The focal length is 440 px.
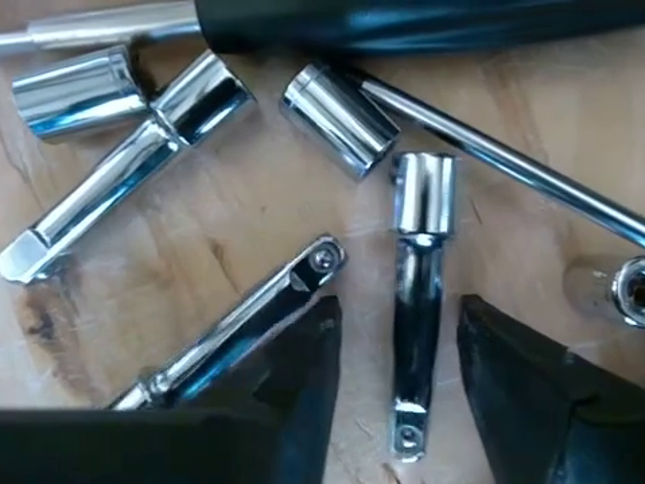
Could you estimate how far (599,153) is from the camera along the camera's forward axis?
10.9 centimetres

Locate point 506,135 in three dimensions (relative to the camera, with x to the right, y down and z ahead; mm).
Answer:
(48, -28, 110)

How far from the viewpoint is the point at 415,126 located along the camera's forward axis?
111mm

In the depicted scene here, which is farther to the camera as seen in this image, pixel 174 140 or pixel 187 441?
pixel 174 140

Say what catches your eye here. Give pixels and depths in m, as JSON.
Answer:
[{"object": "long silver shaft", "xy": [536, 171], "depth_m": 0.099}, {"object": "short chrome extension bar", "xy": [416, 291], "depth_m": 0.100}]

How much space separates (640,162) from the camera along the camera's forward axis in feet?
0.36

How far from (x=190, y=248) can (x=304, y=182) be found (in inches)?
1.30

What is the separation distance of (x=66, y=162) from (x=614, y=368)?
0.15 meters

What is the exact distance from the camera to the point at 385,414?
11.0 cm

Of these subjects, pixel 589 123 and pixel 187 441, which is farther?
pixel 589 123

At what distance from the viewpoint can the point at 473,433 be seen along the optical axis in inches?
4.28

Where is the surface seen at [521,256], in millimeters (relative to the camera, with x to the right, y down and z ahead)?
(52, 4, 109)

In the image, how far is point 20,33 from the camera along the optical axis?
0.11 meters

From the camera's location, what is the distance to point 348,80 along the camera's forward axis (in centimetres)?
10.1

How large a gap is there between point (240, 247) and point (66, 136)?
0.05m

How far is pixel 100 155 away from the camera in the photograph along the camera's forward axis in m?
0.11

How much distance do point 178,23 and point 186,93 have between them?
0.069 ft

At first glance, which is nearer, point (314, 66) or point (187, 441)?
point (187, 441)
